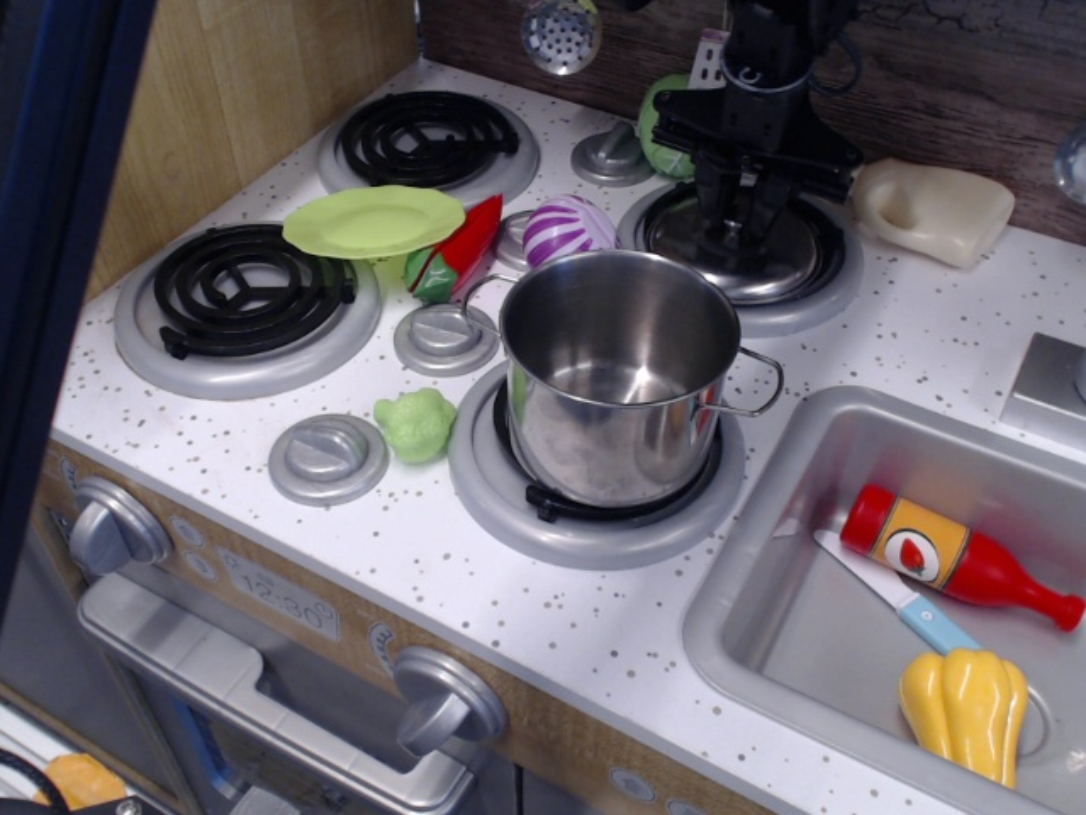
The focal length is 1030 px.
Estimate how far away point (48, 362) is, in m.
0.173
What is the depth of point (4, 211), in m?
0.155
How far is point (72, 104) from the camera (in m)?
0.157
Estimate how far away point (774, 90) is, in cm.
44.3
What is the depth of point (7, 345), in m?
0.165
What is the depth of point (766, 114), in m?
0.465
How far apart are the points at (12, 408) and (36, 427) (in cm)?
0.7
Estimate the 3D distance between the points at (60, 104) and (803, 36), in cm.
34.5
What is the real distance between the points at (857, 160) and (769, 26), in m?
0.086
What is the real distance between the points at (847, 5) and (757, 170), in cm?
9.7
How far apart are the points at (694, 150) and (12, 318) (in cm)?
40.5
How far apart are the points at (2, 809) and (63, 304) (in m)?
0.161
